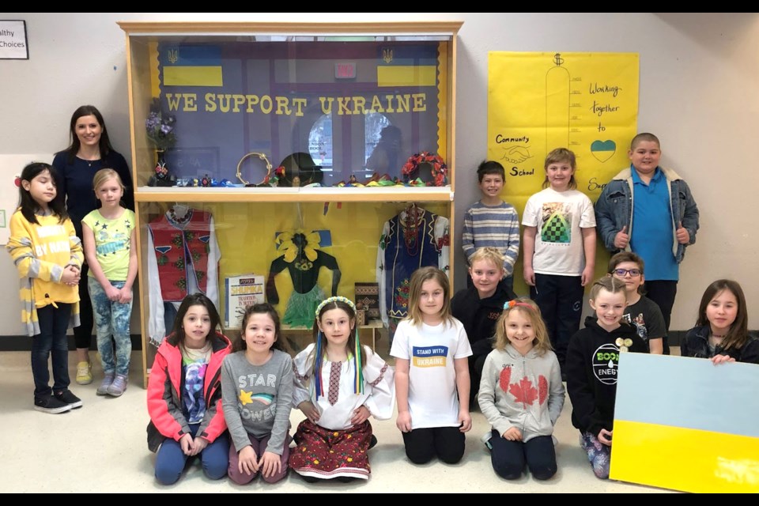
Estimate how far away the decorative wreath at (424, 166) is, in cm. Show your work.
Edge pixels: (401, 169), (447, 169)
True size ~ 29.0 cm
Size in the image = 447 - 401 = 46 px
Focal length ~ 680 px
Depth = focal length * true size / size in the image = 680 * 29.0 / 46 = 428.7 cm
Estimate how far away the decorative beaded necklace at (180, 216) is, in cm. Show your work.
Edge pixels: (166, 214), (192, 214)
True size ~ 16.8 cm
Size in the image = 192 - 166 = 26 px
Depth = focal length * true size / size in the image = 680 * 16.8 / 26 = 439.4 cm
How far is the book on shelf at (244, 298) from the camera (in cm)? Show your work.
Edge pixels: (238, 275), (238, 328)
True size ~ 34.8 cm
Size in the image = 328 - 275 = 53 px
Depth = focal length * true size / size in the image = 680 * 34.8 / 53 = 446.5 cm
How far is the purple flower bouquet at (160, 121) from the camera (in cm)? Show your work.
Edge pixels: (159, 98), (157, 150)
True size ~ 32.7 cm
Size in the image = sqrt((159 - 157)**2 + (150 - 98)**2) = 52 px
Depth = focal length * true size / size in the image = 680 * 32.7 / 52 = 427.6 cm
